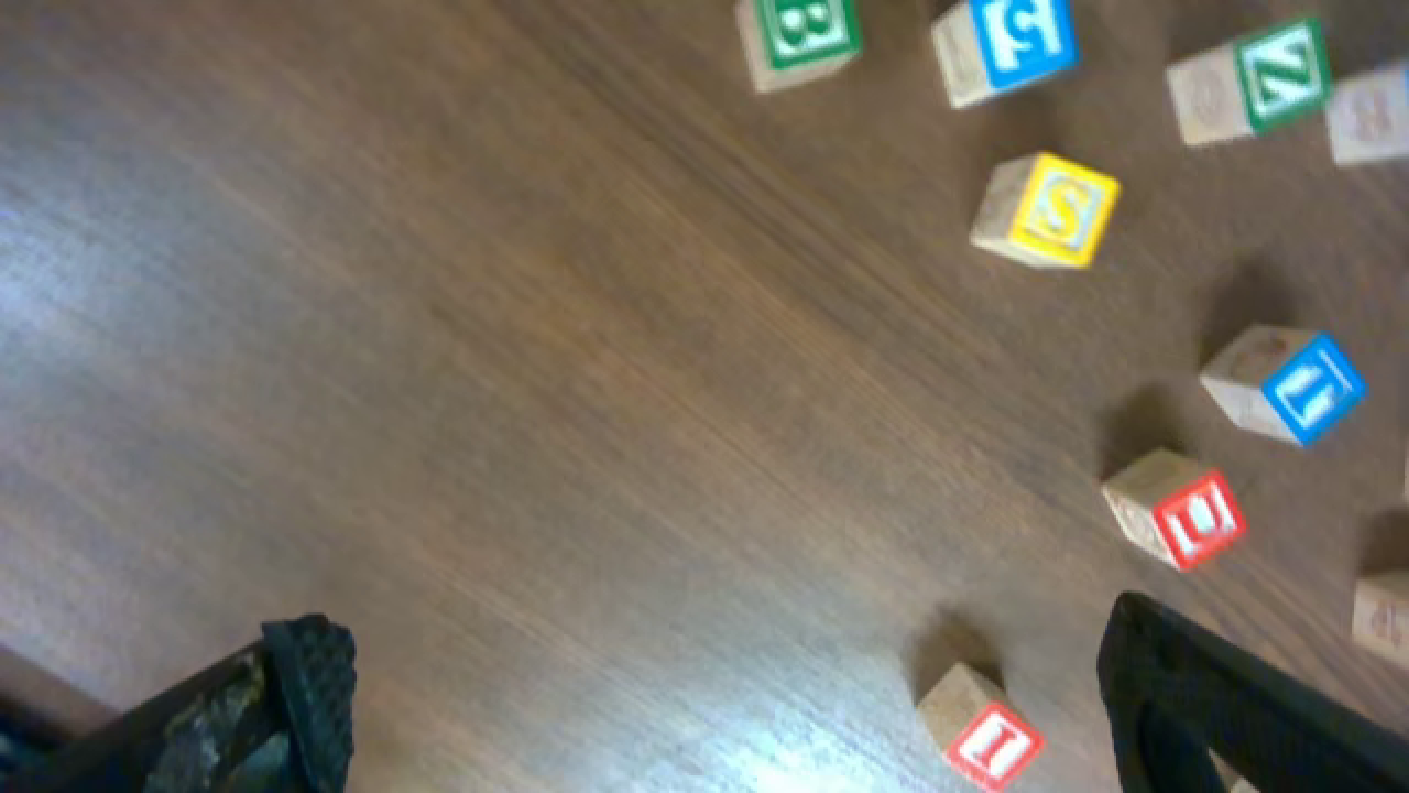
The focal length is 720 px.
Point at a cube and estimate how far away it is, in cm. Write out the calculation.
Pixel: (1049, 201)
Opposite edges: (989, 190), (1104, 234)
Apparent span = √((1104 - 989)² + (234 - 190)²) = 123 px
Physical span ≈ 4.2 cm
Distance = focal length · physical span / apparent span = 720 · 4.2 / 123 = 24.6 cm
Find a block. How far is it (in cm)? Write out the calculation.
Pixel: (1172, 503)
Opposite edges: (1129, 540), (1222, 478)
Apparent span = √((1222 - 1129)² + (540 - 478)²) = 112 px
Physical span ≈ 4.2 cm
Distance = focal length · physical span / apparent span = 720 · 4.2 / 112 = 27.0 cm
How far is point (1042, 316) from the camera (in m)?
0.28
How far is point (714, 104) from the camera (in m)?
0.26
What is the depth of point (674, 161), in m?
0.26
